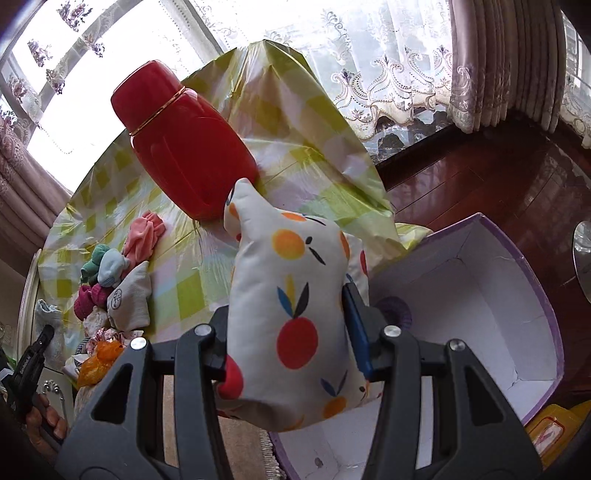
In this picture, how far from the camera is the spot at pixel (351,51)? Somewhere near 61.3 centimeters.
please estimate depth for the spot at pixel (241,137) I'd say 42.2 centimeters.
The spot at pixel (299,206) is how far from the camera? 26.4 centimeters or so.
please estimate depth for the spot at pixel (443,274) I'd estimate 28.5 centimeters.
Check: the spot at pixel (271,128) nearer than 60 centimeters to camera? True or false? True.
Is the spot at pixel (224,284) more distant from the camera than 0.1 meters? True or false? True.
